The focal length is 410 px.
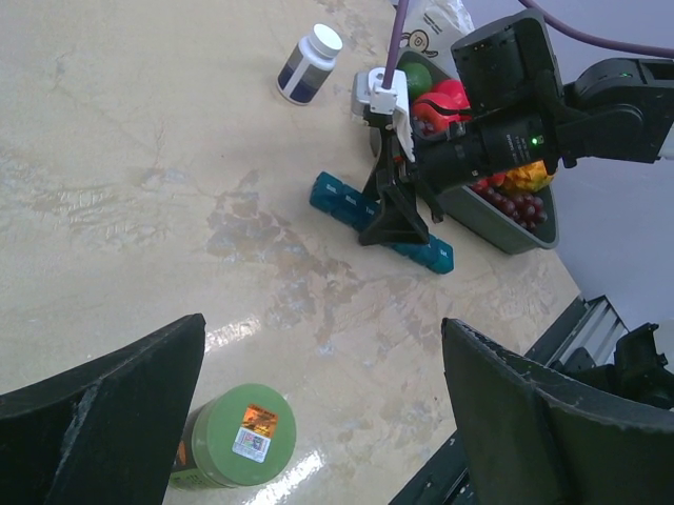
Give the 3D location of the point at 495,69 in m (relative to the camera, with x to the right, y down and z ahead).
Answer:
(0.119, -0.146, 0.320)

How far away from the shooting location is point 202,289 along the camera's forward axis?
1.120ft

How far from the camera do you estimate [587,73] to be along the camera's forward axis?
1.079 ft

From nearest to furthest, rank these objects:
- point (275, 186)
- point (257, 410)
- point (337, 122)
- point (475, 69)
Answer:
point (257, 410) → point (475, 69) → point (275, 186) → point (337, 122)

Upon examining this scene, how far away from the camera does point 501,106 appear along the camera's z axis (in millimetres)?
338

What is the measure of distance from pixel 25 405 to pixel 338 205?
0.394 meters

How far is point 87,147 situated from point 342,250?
10.03 inches

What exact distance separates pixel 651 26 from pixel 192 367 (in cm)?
82.1

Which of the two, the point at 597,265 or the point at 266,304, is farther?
the point at 597,265

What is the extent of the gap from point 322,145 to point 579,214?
53.1 centimetres

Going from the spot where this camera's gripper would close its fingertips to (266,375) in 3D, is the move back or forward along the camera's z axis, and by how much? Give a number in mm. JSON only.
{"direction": "forward", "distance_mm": 191}

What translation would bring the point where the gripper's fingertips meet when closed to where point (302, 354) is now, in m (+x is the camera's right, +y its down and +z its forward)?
(-0.028, 0.063, 0.218)

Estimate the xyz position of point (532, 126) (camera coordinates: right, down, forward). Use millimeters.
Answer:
(155, -106, 334)

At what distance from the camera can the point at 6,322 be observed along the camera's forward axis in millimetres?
258

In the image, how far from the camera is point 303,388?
0.352 meters

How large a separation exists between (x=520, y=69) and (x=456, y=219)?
0.989 feet

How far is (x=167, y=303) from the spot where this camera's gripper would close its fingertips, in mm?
215

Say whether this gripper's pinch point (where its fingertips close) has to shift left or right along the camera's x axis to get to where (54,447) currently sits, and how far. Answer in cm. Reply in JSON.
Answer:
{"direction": "left", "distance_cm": 4.2}

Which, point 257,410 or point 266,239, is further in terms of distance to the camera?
point 266,239

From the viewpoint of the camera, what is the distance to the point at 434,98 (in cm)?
59.6

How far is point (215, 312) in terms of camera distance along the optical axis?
338 millimetres

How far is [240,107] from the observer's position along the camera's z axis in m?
0.462

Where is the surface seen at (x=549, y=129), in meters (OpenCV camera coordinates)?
(0.167, -0.103, 0.332)

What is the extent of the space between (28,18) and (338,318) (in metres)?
0.390

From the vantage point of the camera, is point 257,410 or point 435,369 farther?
point 435,369

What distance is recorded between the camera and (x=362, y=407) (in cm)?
37.7

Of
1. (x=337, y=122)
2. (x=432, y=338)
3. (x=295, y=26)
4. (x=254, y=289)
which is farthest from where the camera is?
(x=295, y=26)
